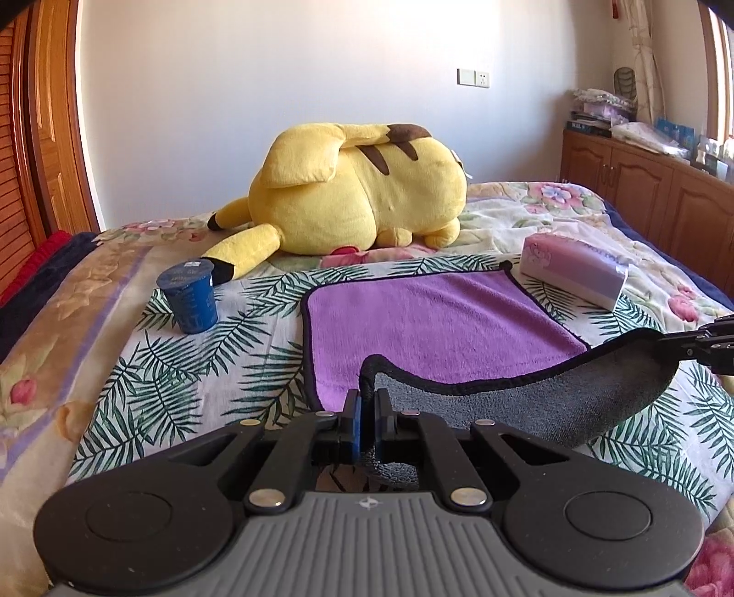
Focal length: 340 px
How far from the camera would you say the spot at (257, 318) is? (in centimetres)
36.6 cm
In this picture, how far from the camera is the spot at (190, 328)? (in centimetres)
33.9 cm
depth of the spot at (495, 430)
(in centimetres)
8.7 cm
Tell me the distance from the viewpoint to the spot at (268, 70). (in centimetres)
111.8 cm
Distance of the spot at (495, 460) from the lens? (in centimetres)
7.4 cm
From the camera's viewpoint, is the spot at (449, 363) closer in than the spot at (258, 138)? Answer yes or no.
yes
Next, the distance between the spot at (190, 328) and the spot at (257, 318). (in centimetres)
7.8 cm
